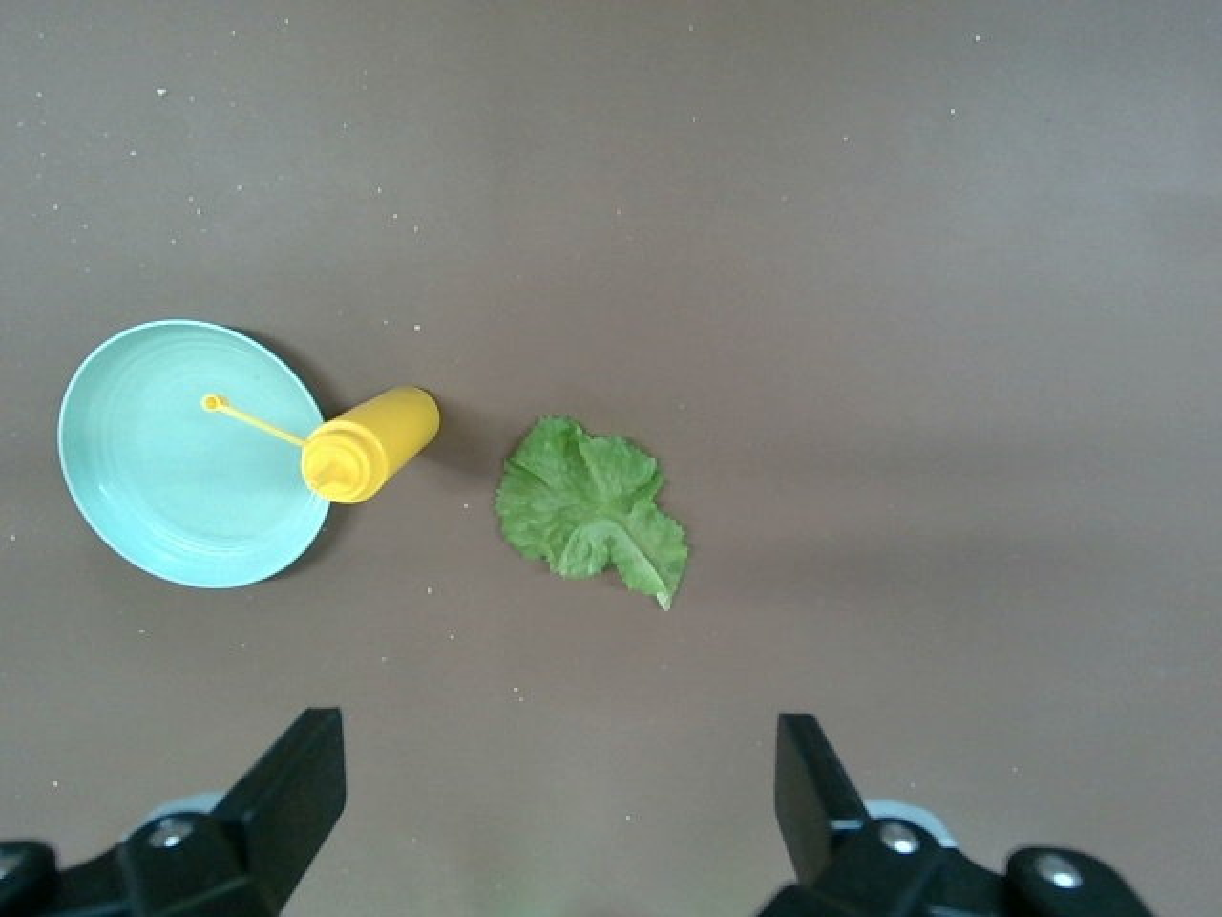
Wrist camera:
Seen from the camera, does reaching the yellow squeeze bottle at (354, 453) from its left put the hand between the lettuce leaf and the yellow squeeze bottle at (354, 453)? -> No.
Imagine a barrier running down the right edge of the frame. Which would be nearer to it sideways, the lettuce leaf or the yellow squeeze bottle at (354, 453)? -> The lettuce leaf.
